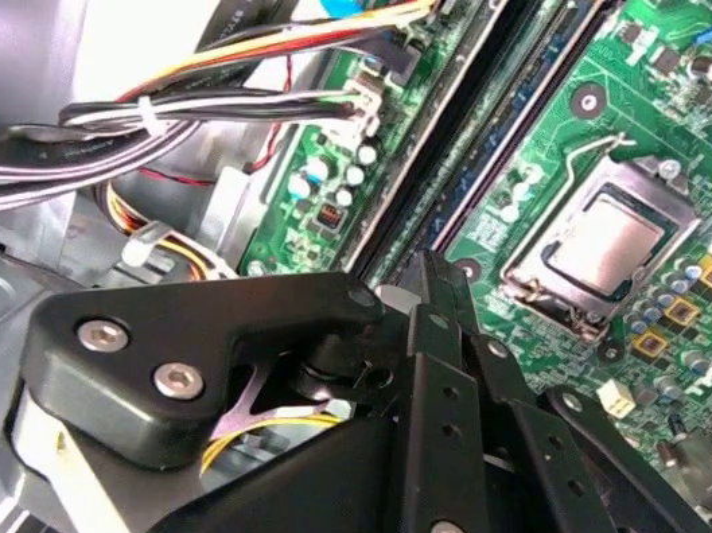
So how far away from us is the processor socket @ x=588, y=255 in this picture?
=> 0.202 metres or so.
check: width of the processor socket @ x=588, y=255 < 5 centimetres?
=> No.
